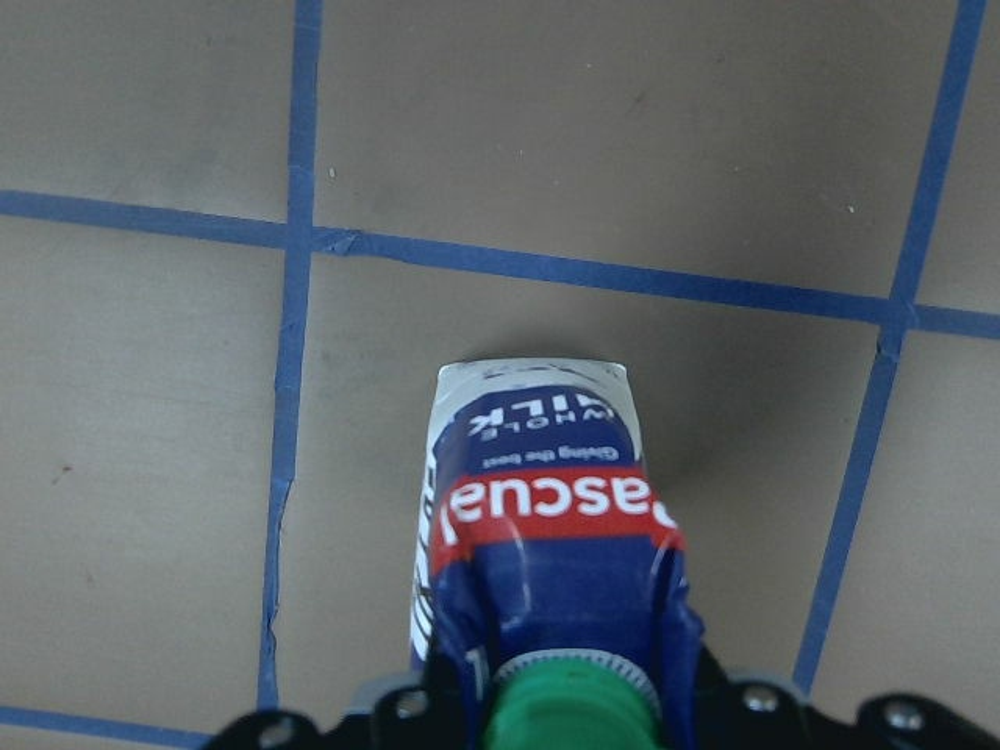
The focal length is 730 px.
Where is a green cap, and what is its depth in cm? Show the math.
Position in the image: (566, 700)
Opposite edges: (496, 703), (647, 703)
Span in pixels = 647 - 496 = 151 px
Real span: about 2.6 cm
Depth = focal length * real span / span in pixels = 730 * 2.6 / 151 = 12.6 cm
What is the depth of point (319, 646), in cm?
32.8
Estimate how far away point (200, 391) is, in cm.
30.1
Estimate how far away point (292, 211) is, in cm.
28.3
